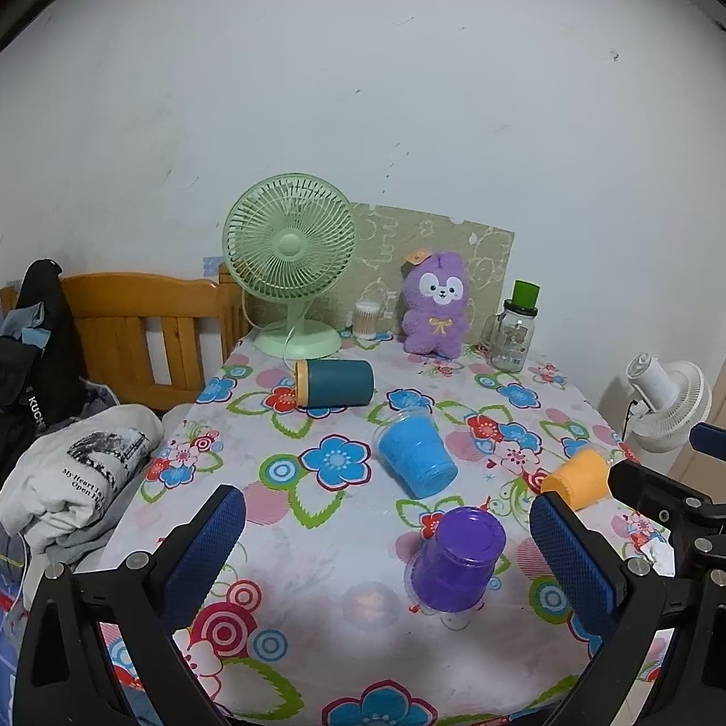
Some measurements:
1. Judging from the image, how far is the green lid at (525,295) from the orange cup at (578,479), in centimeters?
Between the green lid at (525,295) and the orange cup at (578,479), the distance is 40.6 centimeters.
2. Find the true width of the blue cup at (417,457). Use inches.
The true width of the blue cup at (417,457) is 2.6 inches.
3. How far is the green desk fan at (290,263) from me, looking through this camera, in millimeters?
The distance between the lens and the green desk fan at (290,263) is 483 millimeters.
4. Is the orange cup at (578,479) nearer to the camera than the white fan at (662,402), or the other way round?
Of the white fan at (662,402) and the orange cup at (578,479), the lower depth value goes to the orange cup.
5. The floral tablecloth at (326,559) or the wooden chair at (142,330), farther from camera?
Of the pair the floral tablecloth at (326,559) and the wooden chair at (142,330), the one farther out is the wooden chair.
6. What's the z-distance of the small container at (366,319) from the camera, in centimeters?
Relative to the camera, the small container at (366,319) sits at a depth of 71.5 centimeters.
